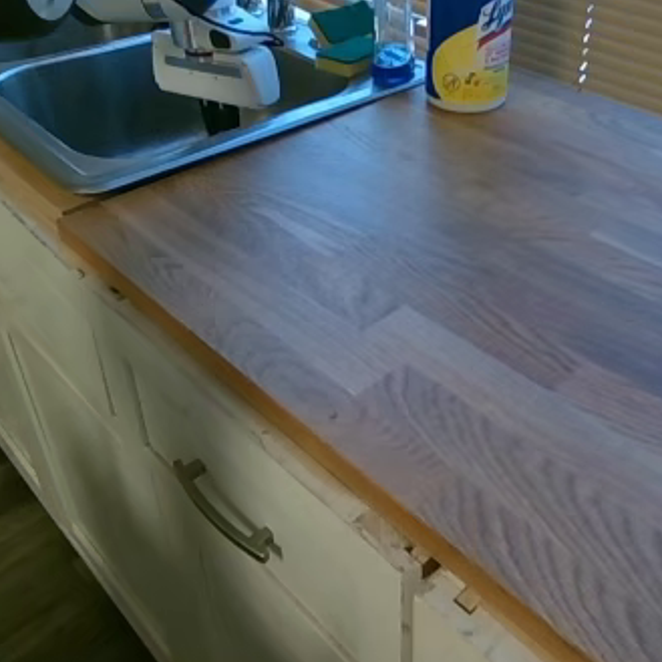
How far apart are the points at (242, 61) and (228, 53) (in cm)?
2.2
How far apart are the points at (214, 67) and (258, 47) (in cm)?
7.1
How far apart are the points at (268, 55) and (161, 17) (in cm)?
14.5
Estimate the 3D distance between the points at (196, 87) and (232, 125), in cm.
6.8
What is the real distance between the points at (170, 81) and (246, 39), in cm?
17.3
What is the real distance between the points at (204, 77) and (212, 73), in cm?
1.8
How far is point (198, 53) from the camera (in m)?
1.007
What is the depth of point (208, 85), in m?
1.038
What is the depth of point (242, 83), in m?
1.001
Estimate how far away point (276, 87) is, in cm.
100.9
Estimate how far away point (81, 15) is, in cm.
89.5
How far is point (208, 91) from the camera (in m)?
1.044
